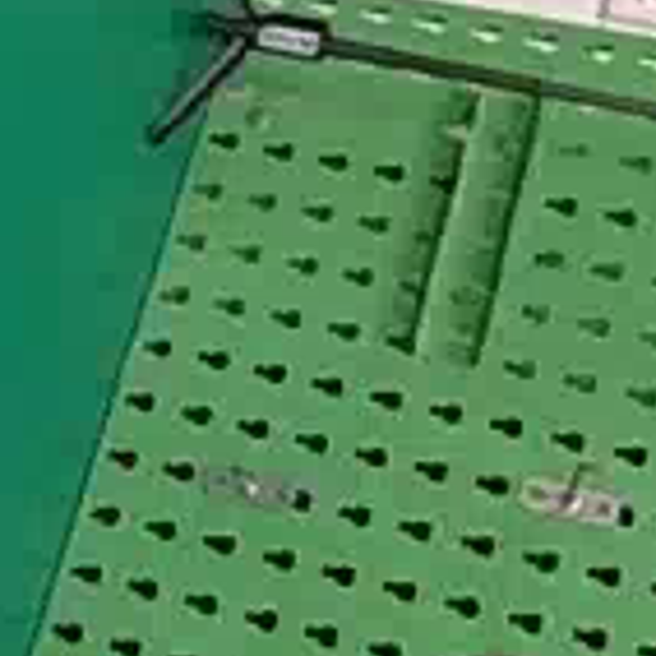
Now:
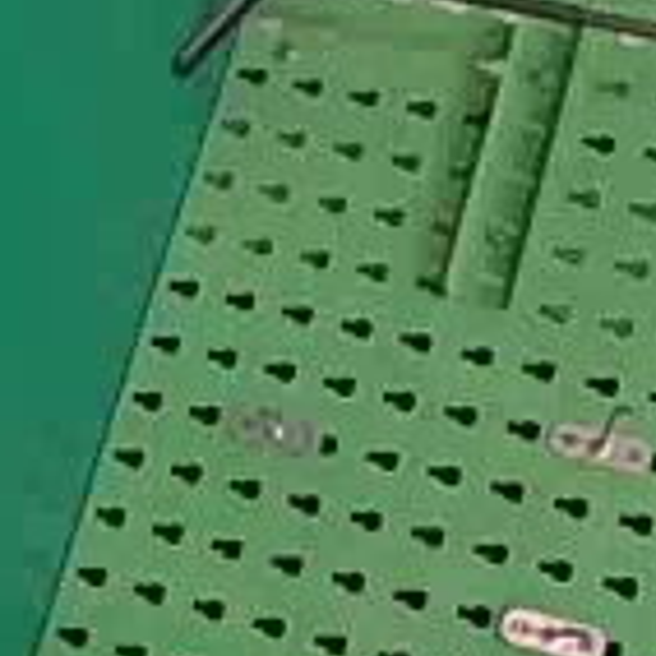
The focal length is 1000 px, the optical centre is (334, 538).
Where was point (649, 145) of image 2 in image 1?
[609, 208]
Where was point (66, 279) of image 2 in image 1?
[42, 344]
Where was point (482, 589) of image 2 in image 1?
[454, 641]
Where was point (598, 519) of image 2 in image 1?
[566, 572]
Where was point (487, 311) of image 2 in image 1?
[456, 369]
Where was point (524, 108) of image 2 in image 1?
[488, 175]
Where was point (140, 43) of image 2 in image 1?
[114, 115]
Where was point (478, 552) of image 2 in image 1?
[449, 605]
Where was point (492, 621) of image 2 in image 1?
out of view
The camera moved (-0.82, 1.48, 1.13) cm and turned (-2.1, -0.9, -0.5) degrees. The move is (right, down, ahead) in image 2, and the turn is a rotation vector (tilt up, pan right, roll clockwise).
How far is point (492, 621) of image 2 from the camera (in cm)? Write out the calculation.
In image 1: out of view, so can't triangulate
Depth: about 75.6 cm
